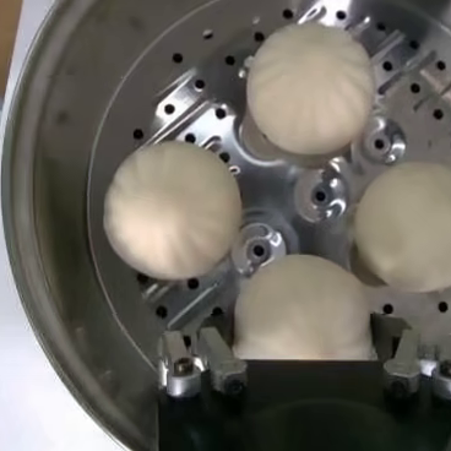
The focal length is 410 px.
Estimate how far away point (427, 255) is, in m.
0.220
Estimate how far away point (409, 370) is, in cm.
15.2
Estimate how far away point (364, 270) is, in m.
0.251
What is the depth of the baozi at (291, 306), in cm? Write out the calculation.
Actual size ≈ 7.6 cm
Edges: (235, 306), (369, 306)
Apparent size = 369 - 235 = 134 px
Depth = focal length · actual size / apparent size = 410 · 7.6 / 134 = 23.3 cm
